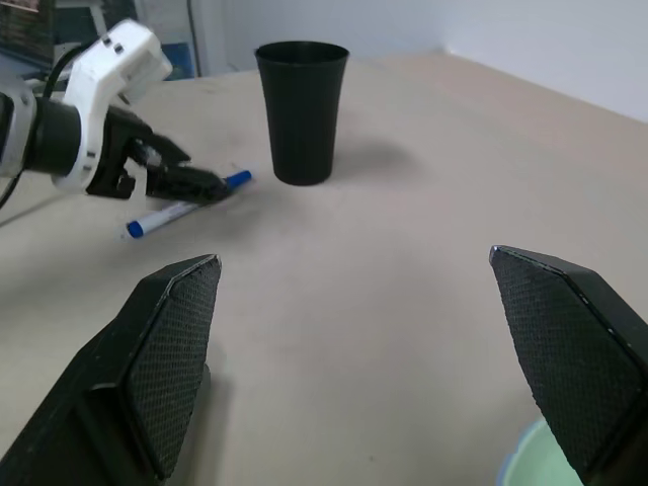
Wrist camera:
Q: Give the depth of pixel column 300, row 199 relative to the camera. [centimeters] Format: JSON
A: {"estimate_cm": 37.8}
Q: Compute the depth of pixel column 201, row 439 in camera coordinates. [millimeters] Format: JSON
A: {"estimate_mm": 197}
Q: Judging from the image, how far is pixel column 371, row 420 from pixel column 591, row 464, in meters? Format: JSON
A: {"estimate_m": 0.152}
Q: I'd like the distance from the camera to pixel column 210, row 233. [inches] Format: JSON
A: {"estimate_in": 13.2}
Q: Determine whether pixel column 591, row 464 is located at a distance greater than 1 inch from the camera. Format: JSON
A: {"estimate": true}
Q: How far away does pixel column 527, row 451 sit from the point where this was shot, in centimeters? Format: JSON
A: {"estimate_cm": 17.2}
